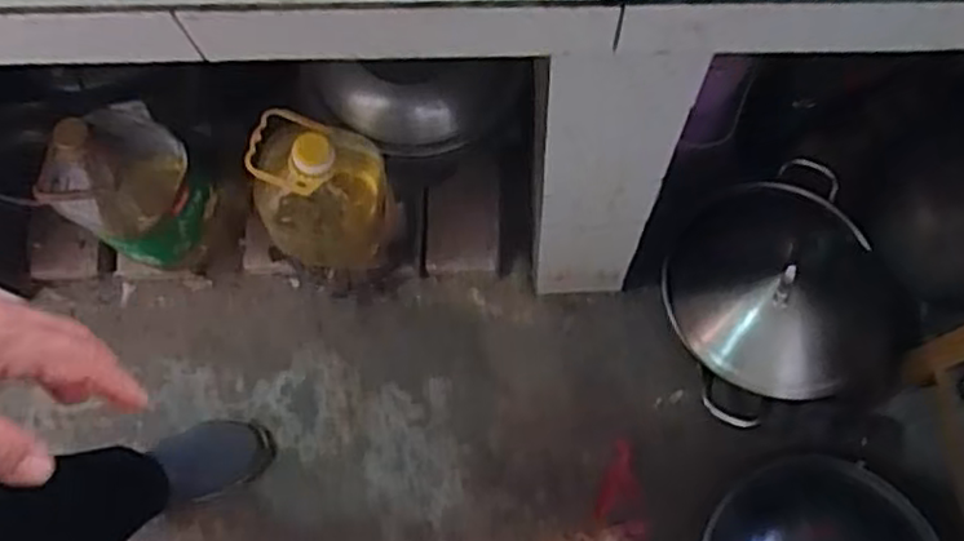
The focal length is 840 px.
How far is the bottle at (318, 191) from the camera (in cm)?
110.2
